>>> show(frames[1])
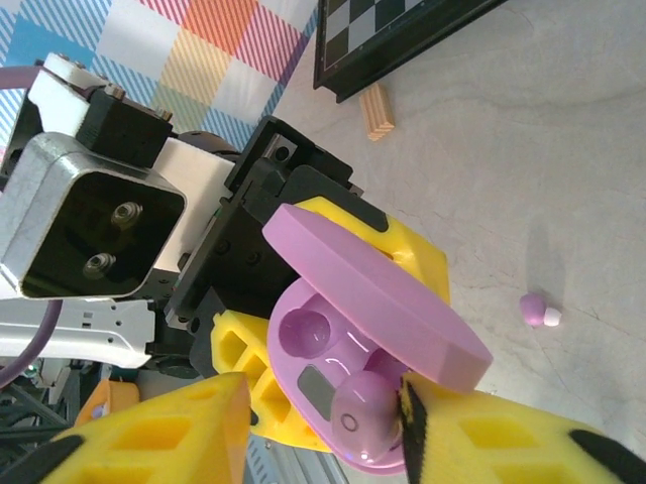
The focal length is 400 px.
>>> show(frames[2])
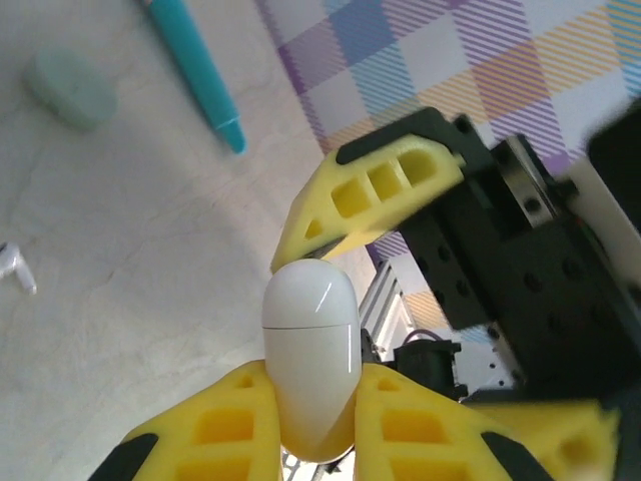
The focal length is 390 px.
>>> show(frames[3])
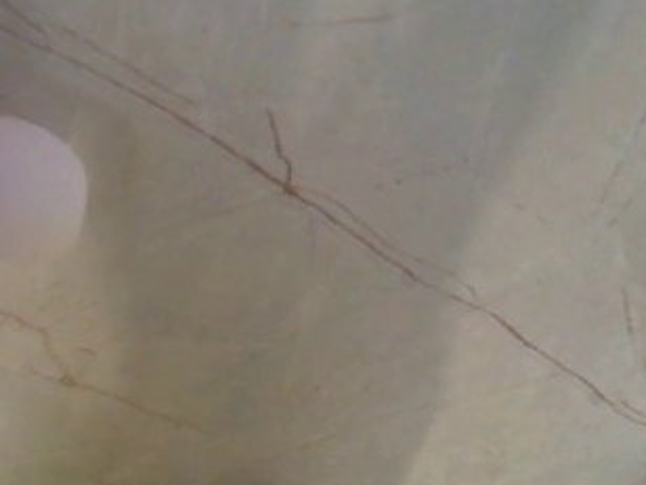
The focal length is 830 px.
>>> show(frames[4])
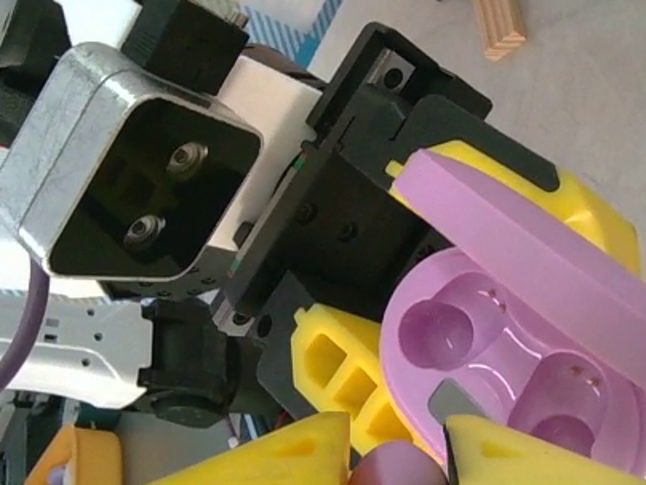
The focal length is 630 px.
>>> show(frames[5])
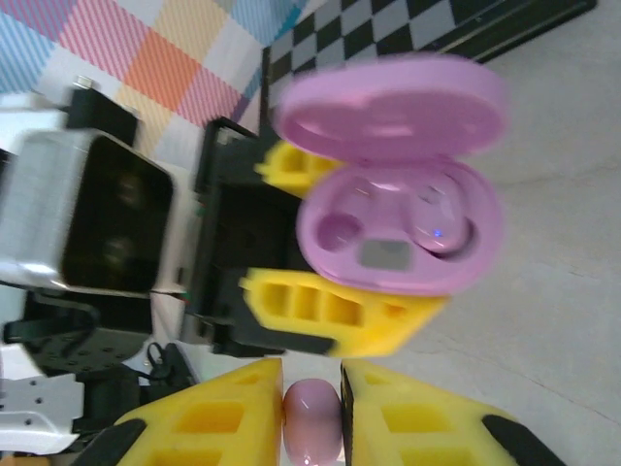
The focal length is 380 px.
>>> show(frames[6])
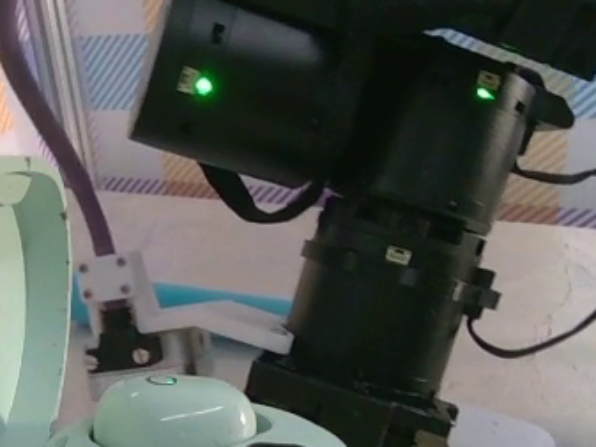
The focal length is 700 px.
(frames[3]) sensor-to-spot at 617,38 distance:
8.3 cm
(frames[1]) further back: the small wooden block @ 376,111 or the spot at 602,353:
the small wooden block @ 376,111
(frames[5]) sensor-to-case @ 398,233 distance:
11.0 cm
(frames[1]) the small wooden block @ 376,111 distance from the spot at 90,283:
37.6 cm
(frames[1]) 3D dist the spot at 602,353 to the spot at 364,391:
22.8 cm
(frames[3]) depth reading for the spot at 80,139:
7.1 cm
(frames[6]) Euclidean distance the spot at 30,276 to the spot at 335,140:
13.3 cm
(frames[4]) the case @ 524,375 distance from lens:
11.6 cm
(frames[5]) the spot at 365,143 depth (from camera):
11.3 cm
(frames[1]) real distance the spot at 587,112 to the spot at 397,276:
28.4 cm
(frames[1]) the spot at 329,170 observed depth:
16.7 cm
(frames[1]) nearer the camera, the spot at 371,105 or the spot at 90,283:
the spot at 90,283
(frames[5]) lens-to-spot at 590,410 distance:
23.9 cm
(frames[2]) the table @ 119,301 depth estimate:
28.8 cm
